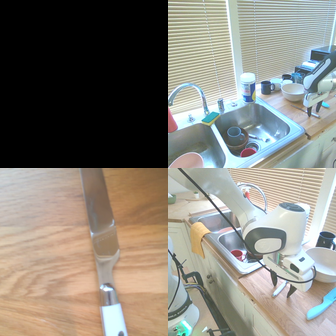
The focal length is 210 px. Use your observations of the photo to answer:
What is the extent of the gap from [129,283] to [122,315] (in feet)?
0.074

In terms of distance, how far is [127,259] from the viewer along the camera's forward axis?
151 mm

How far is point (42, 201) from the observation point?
0.503 feet

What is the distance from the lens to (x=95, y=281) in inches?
5.87

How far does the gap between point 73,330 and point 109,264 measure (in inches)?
2.02

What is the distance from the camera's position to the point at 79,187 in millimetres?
155

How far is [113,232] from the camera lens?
15.2 cm

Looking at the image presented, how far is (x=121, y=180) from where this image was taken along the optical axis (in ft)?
0.510

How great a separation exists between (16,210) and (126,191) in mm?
81

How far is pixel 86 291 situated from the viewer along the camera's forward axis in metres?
0.148

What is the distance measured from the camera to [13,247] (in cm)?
15.0

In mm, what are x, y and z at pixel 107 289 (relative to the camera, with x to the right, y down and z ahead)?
(16, 25, 146)

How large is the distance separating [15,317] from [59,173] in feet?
0.348

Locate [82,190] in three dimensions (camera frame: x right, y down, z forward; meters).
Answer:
(-0.001, -0.045, 0.155)

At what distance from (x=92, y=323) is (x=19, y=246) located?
0.073 m

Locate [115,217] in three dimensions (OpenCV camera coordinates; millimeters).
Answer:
(23, -25, 153)

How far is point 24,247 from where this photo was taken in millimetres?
150

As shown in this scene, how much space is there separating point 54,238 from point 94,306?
0.055m
